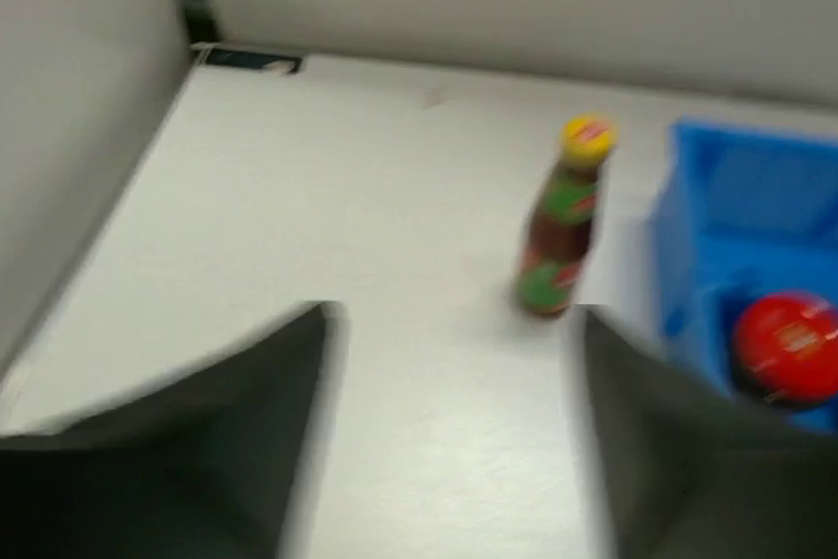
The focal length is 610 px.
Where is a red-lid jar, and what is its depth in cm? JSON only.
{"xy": [798, 349], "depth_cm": 33.9}
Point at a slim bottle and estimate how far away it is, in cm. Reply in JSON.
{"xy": [562, 220], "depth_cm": 40.6}
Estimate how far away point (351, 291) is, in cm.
51.0
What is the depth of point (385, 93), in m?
0.654
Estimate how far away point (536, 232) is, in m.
0.428
